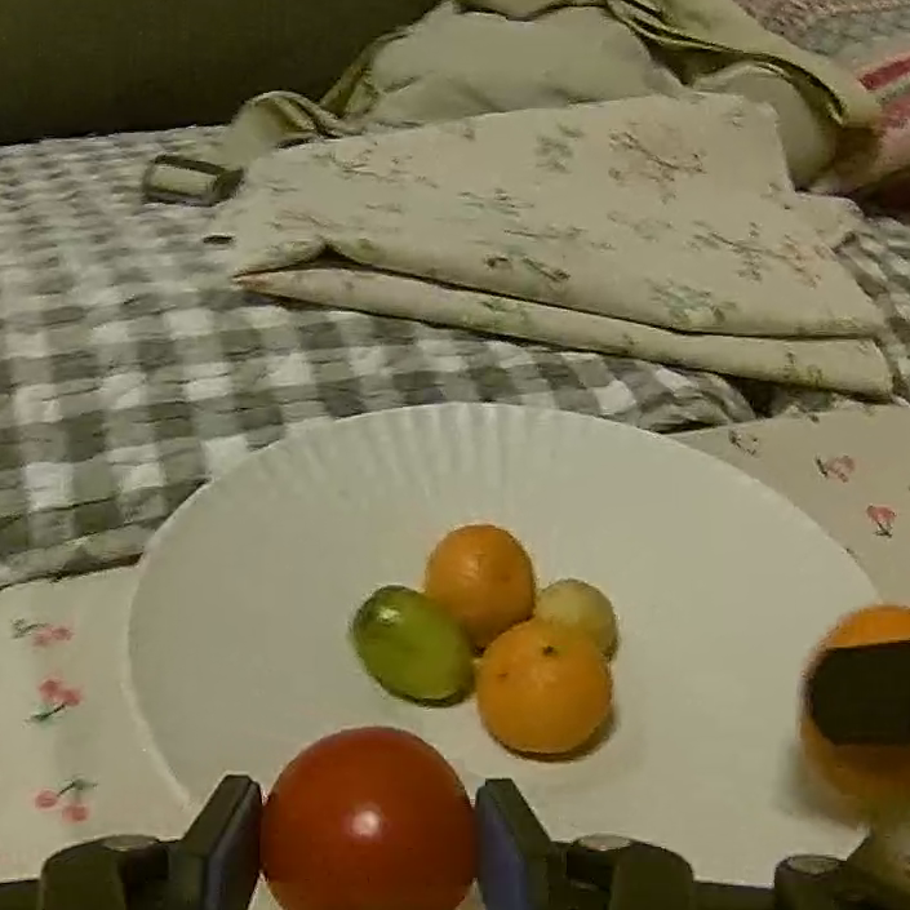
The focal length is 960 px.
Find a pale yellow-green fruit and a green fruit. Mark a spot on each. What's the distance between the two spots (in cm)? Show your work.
Pale yellow-green fruit: pixel (580, 613), depth ≈ 27.1 cm
Green fruit: pixel (412, 646), depth ≈ 26.2 cm
Offset across the image ≈ 4.9 cm
Depth offset = 27.1 − 26.2 = 0.9 cm
Straight-line distance = √(offset across the image² + depth offset²) = √(4.9² + 0.9²) = 5.0 cm
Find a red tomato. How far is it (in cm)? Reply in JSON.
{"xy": [367, 833], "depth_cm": 13.6}
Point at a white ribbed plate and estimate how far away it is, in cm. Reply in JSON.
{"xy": [254, 533], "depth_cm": 28.8}
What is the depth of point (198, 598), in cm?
26.2
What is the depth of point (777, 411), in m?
0.406
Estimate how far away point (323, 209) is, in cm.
42.6
